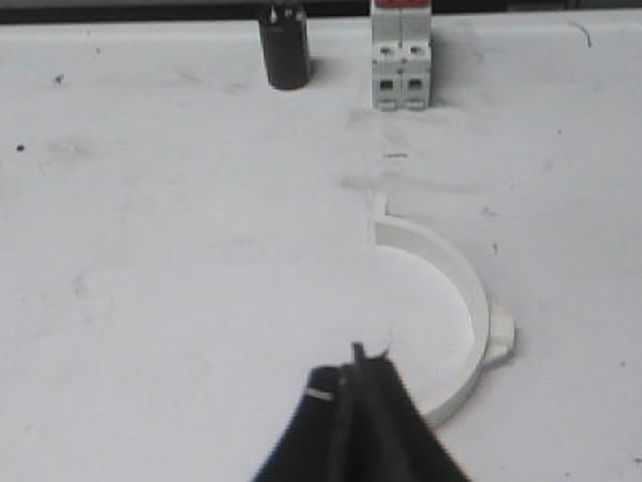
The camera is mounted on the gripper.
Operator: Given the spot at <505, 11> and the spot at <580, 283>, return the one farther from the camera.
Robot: The spot at <505, 11> is the farther one.
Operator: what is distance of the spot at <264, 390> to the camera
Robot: I'd say 38.2 centimetres.
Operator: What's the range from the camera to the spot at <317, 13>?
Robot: Its depth is about 56.4 centimetres.
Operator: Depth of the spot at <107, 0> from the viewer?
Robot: Maybe 56.2 centimetres.
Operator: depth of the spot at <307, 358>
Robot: Its depth is about 39.1 centimetres.
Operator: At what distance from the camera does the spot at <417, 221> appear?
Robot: Approximately 43.6 centimetres.
